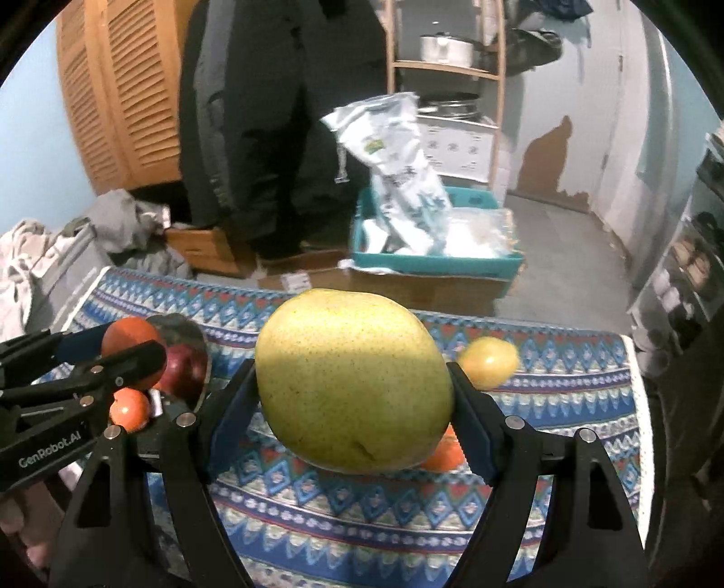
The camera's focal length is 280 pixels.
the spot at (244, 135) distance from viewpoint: 458 millimeters
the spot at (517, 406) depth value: 290 millimeters
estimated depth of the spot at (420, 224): 557 millimeters
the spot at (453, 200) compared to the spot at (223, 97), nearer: the spot at (223, 97)
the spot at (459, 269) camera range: 508 millimeters
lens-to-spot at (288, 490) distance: 237 millimeters
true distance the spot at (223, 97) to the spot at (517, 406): 746 millimeters
